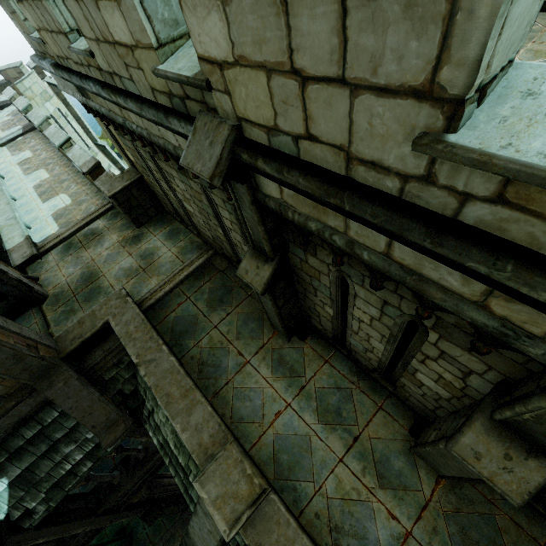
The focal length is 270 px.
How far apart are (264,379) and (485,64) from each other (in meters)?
5.88

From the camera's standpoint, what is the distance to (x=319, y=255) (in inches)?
142

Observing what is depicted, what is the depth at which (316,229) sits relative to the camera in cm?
272

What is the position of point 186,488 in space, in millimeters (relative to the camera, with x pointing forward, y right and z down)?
(6234, -1977, 4919)

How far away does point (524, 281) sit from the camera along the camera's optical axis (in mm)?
1362

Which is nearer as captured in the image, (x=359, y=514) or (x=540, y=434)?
(x=540, y=434)

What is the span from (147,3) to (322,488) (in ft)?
22.6

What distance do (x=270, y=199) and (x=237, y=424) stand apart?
4.69m

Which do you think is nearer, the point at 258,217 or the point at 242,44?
the point at 242,44

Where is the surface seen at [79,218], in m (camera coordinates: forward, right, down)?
(11.19, -7.92, -2.22)

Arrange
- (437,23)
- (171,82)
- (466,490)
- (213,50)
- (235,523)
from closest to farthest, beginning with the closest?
(437,23), (213,50), (171,82), (235,523), (466,490)

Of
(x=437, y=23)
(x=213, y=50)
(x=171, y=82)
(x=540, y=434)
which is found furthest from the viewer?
(x=171, y=82)

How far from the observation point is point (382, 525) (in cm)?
431

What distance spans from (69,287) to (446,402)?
1023 cm

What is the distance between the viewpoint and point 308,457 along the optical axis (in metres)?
5.00

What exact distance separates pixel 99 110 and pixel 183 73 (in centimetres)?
477

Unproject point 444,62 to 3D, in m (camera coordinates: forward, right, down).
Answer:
(1.13, 0.71, -0.87)

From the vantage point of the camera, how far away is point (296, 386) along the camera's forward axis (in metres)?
5.73

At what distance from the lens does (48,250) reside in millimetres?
9938

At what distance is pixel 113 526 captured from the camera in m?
13.4

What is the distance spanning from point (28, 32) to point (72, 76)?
2512 millimetres

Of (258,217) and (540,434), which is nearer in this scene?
(540,434)

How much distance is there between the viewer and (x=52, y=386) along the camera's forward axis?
627 cm
